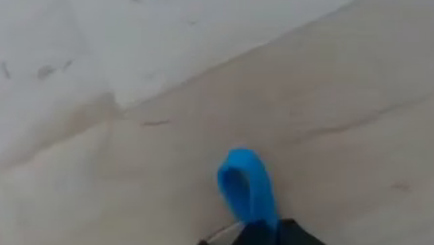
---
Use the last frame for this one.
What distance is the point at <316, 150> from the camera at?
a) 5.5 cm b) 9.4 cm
b
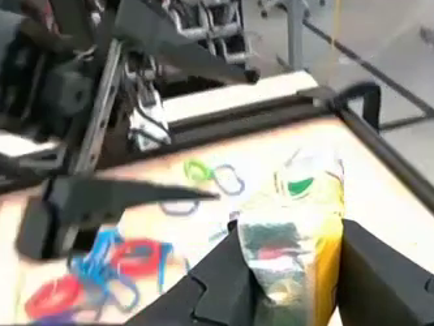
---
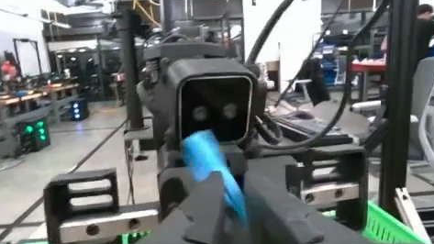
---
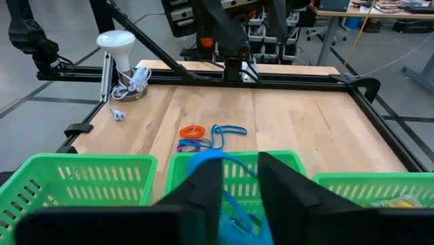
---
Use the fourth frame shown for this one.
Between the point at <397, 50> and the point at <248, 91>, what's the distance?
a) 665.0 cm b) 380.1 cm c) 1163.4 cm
b
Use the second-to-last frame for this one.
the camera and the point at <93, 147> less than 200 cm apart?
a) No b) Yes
a
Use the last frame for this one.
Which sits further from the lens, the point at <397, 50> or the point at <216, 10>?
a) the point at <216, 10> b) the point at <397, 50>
b
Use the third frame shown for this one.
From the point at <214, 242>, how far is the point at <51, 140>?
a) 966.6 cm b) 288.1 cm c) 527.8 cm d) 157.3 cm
c
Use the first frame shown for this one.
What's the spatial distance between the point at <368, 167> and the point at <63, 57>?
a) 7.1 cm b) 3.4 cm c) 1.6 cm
a
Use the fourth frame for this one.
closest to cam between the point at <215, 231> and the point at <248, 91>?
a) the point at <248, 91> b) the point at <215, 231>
b
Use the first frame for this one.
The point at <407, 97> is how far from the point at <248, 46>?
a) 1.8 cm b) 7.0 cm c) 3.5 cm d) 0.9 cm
c
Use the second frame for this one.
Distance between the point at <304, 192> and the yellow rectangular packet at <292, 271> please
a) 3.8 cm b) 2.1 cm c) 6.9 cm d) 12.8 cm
b
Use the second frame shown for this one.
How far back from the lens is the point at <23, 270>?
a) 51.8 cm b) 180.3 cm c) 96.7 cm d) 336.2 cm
a
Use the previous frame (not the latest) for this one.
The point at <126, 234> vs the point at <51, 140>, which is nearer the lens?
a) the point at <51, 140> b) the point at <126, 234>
b
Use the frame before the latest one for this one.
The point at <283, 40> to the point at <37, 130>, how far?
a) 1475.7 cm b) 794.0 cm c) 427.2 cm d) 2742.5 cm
c
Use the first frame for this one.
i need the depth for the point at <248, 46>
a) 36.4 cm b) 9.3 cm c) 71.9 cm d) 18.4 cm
b
